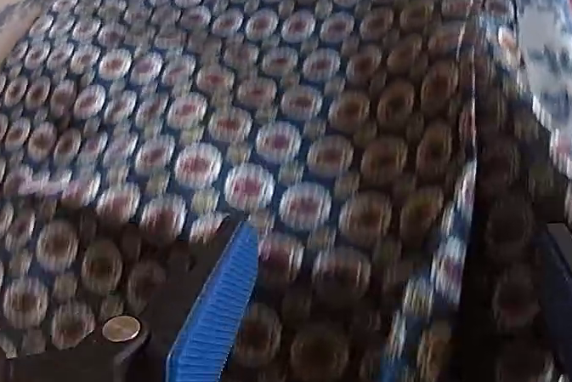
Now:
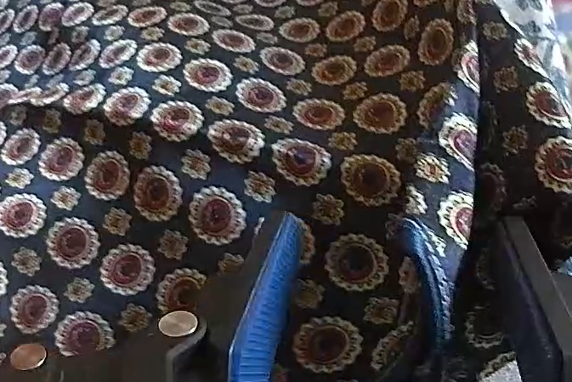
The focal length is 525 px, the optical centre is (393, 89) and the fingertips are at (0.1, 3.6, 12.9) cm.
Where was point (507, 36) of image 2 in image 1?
[538, 135]
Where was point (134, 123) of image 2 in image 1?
[125, 224]
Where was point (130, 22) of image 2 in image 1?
[136, 117]
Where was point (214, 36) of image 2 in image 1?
[212, 120]
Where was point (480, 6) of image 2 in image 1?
[505, 101]
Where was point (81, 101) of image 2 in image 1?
[79, 194]
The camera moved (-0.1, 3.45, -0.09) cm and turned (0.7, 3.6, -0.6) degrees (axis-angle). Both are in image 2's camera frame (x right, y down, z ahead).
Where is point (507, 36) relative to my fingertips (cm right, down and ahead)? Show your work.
In image 1: (538, 135)
Lens distortion: small
Without the rotation = (538, 135) rotated by (-0.7, -3.6, 0.6) degrees = (503, 142)
Disparity in y = 142 − 36 = 106 px
Pixels from centre = 142 − 89 = 53 px
Depth = (focal length × move down − pixels from centre × move ahead) ÷ disparity = (525 × 3.45 − 53 × (-0.09)) ÷ 106 = (1811.25 − (-4.77)) ÷ 106 = 1816.02 ÷ 106 = 17.1 cm
Right of the camera = (x − centre x) × depth ÷ focal length = (507 − 393) × 17.1 ÷ 525 = 3.7 cm
Down from the camera = (y − centre y) × depth ÷ focal length = (36 − 89) × 17.1 ÷ 525 = -1.7 cm
From the fingertips = (right, down, depth) − fingertips = (3.7, -1.7, 17.1) − (0.1, 3.6, 12.9) = (3.6, -5.3, 4.2) cm
Is that point where the fingertips would close? no
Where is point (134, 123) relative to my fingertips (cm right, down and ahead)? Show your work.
In image 1: (125, 224)
Lens distortion: too large to triangulate
Estimated depth ≈ 15.7 cm
Right of the camera ≈ -8.5 cm
Down from the camera ≈ 1.1 cm
From the fingertips = (right, down, depth) − fingertips = (-8.5, 1.1, 15.7) − (0.1, 3.6, 12.9) = (-8.6, -2.5, 2.8) cm
Is that point where the fingertips would close? no
